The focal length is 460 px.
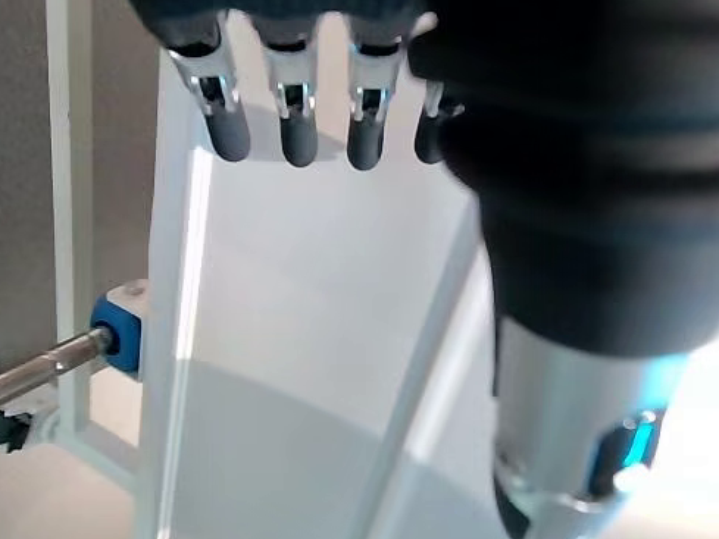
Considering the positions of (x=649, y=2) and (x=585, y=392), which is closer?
(x=649, y=2)

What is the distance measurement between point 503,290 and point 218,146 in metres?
0.128

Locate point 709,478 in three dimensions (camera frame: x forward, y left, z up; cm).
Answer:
(20.8, -15.7, -9.4)

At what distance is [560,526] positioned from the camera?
0.080 m

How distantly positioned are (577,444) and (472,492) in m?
0.137

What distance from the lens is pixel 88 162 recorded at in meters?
0.392

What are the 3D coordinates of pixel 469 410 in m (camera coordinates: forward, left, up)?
(0.179, -0.043, -0.056)

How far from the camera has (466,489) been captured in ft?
0.613

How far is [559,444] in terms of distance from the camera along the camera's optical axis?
0.230 ft

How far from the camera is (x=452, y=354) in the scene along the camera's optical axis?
174 mm

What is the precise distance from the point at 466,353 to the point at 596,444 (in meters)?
0.107

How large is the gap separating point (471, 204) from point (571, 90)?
4.84 inches

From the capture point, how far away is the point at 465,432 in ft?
0.595

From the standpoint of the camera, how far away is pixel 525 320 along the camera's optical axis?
2.55 inches

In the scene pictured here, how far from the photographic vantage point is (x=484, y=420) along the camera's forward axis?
178mm

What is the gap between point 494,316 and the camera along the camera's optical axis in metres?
0.073

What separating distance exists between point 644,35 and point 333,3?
0.043 metres

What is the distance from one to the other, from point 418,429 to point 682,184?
0.160 meters

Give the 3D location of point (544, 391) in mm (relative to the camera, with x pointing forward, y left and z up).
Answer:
(67, -27, -18)
